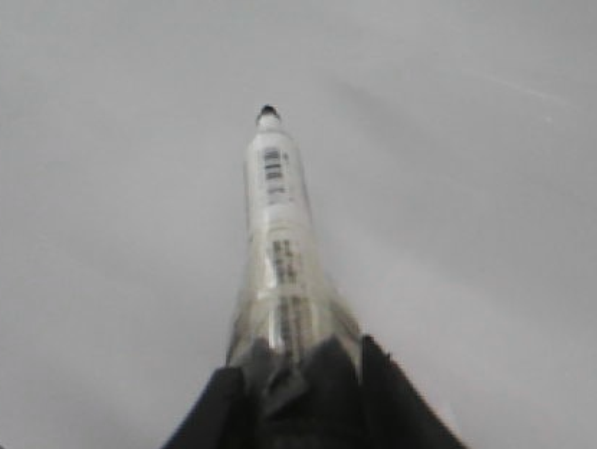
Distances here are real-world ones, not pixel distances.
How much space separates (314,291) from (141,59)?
125 mm

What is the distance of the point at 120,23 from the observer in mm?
296

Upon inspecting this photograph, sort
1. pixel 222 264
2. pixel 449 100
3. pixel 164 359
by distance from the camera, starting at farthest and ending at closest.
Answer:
pixel 164 359 → pixel 222 264 → pixel 449 100

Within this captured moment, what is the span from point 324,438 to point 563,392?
181mm

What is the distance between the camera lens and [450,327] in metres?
0.263

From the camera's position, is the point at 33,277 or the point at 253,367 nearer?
the point at 253,367

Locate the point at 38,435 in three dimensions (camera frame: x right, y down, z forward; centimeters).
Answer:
(-15.3, 12.4, 41.8)

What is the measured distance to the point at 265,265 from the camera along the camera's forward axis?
0.130 metres

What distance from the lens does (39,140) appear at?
0.341 metres

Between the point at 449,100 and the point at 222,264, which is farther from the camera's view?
the point at 222,264

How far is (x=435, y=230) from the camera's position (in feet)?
0.833

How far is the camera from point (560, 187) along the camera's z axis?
0.747ft

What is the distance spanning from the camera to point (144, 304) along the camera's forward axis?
0.341m

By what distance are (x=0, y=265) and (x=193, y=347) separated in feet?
0.425

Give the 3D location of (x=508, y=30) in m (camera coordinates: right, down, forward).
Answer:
(0.065, -0.060, 0.221)

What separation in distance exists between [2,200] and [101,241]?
0.068 meters

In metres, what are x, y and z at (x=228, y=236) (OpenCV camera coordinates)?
(-0.030, 0.005, 0.303)

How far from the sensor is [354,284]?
278 millimetres

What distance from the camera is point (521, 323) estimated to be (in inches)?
9.76

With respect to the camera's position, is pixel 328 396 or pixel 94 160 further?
pixel 94 160

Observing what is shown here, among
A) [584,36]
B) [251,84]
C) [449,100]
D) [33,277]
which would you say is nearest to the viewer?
[584,36]

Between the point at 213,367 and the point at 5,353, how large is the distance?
0.152 metres

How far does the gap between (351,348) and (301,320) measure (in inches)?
0.52
